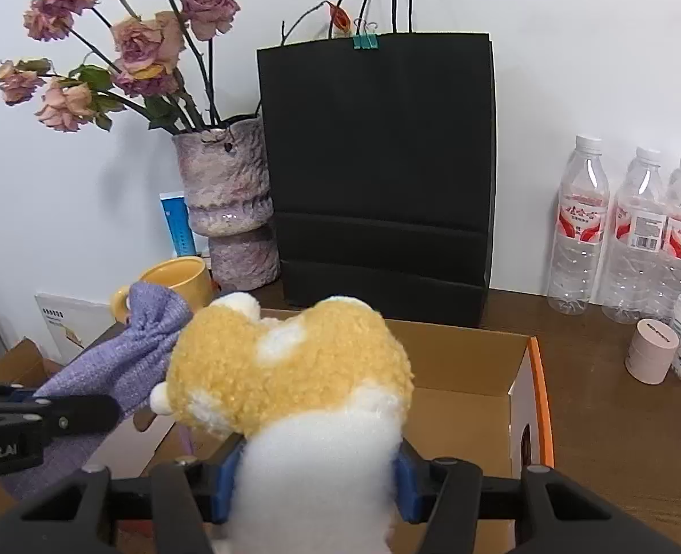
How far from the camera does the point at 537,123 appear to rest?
1.503 feet

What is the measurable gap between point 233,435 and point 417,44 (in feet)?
1.23

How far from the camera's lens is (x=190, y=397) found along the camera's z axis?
141 millimetres

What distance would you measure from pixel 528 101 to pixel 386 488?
0.49m

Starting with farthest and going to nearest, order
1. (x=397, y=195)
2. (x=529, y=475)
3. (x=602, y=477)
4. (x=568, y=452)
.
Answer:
(x=397, y=195) → (x=568, y=452) → (x=602, y=477) → (x=529, y=475)

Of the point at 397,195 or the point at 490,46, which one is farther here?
the point at 397,195

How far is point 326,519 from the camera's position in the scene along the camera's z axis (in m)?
0.09

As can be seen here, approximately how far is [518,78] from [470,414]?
0.39 meters

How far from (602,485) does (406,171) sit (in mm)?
343

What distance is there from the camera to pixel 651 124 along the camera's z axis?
0.39 meters

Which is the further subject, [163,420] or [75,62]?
[75,62]

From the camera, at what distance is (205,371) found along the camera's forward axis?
0.453ft

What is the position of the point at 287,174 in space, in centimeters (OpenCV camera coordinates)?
(-5.9, -11.8, 47.7)

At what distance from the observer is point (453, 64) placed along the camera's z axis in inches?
13.85

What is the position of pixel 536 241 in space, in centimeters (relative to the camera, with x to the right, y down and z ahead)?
(26.1, -5.4, 52.7)

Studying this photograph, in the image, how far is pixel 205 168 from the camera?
509mm

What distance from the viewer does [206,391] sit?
0.448 ft

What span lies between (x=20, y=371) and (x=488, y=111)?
147.4 centimetres

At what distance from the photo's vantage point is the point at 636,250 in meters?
0.42

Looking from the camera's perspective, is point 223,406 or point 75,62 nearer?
point 223,406

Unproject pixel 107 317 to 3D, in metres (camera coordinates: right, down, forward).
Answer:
(-0.591, 0.088, 0.963)

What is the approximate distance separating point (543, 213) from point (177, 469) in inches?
21.05

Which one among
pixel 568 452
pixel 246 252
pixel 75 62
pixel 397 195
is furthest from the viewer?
pixel 75 62
